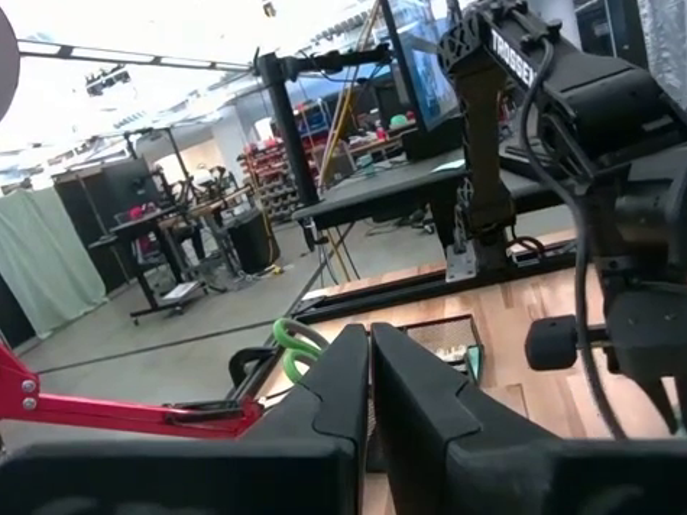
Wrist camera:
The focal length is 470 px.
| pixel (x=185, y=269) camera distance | 4.33 meters. |
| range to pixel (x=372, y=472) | 0.42 meters. |
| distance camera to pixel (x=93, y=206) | 4.71 meters. |
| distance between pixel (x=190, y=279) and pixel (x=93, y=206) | 1.40 meters. |
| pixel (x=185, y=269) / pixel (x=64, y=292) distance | 1.35 meters. |
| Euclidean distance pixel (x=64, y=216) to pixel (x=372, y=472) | 5.09 meters. |
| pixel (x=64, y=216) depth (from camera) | 4.59 meters. |
